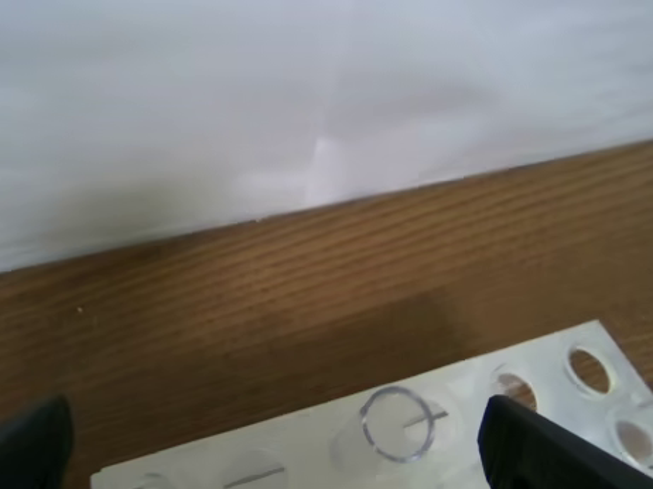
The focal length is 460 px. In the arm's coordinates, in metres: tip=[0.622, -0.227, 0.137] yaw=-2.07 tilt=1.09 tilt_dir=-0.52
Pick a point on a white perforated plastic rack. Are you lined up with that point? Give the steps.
White perforated plastic rack: at (317, 441)
Spot straight below the gripper: (269, 470)
Error right in the image ≈ 0.015 m
Error up in the image ≈ 0.008 m
Image right, in the arm's axes = (cos(yaw), sin(yaw)) = (cos(-2.07), sin(-2.07)) = (-0.479, -0.878)
Image up, in the arm's axes = (-sin(yaw), cos(yaw)) = (0.878, -0.479)
Move = error right · image right + error up · image up = 0.015 · (-0.479, -0.878) + 0.008 · (0.878, -0.479) = (0.000, -0.017) m
Goal = tip + move = (0.622, -0.227) + (0.000, -0.017) = (0.622, -0.244) m
Length of the move = √(0.000² + (-0.017)²) = 0.017 m
Lined up (within 0.02 m)? 0.017 < 0.02, so yes
